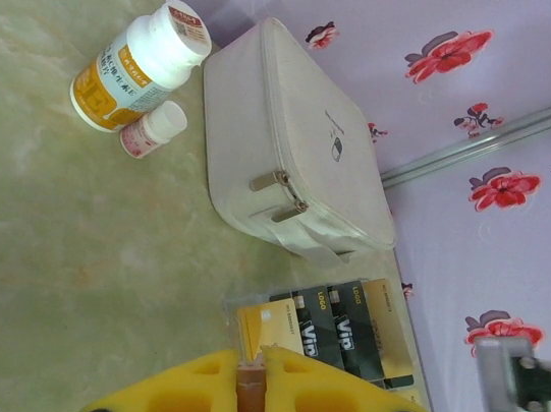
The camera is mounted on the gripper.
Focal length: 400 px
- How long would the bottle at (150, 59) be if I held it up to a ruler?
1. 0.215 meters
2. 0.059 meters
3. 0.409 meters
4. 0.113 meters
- 4
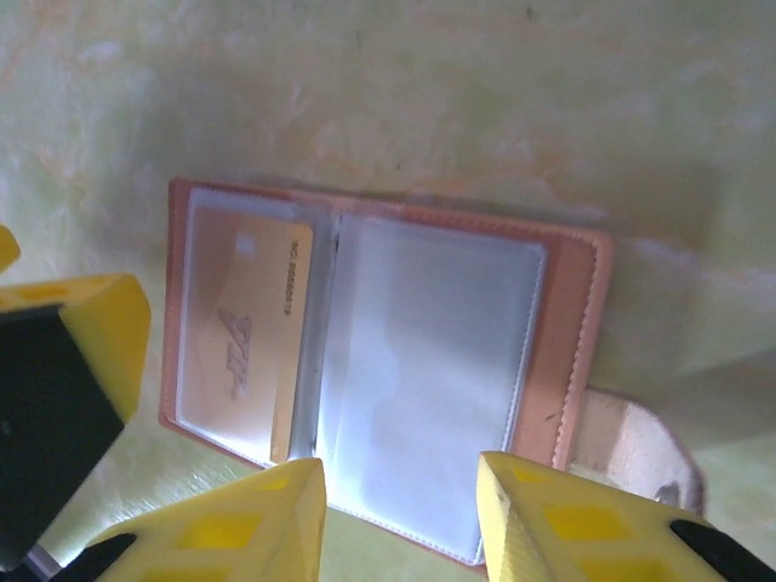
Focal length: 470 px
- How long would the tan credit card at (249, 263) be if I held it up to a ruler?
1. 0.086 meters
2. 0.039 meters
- 1
